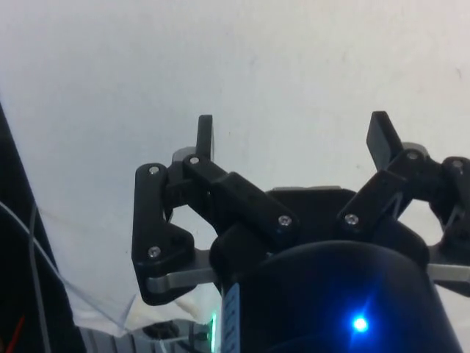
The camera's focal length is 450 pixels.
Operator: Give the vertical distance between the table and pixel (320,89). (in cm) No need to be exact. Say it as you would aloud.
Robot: Zero centimetres
